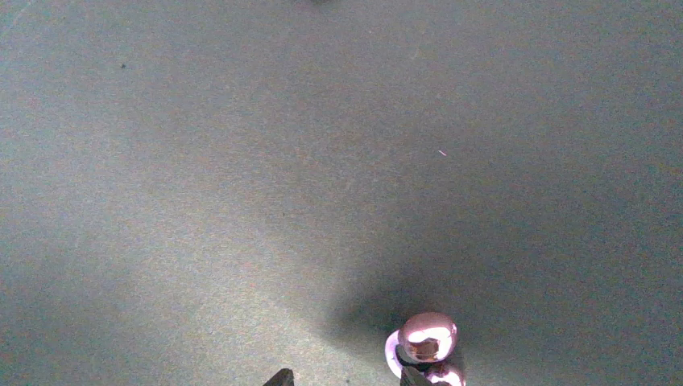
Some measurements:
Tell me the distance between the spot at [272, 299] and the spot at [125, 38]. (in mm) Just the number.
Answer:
138
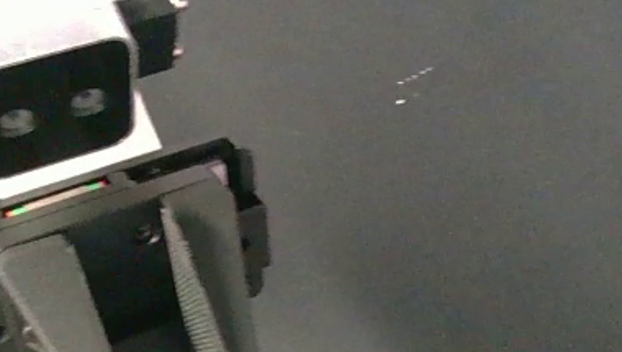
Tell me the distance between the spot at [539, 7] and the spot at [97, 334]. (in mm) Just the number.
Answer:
569
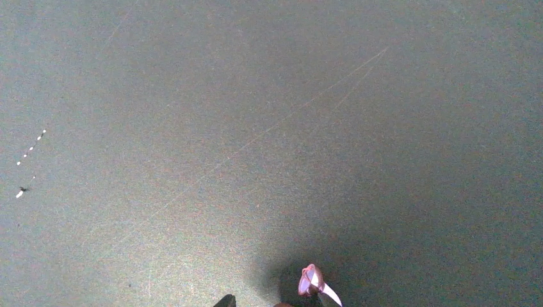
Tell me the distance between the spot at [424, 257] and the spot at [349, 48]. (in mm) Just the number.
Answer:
94
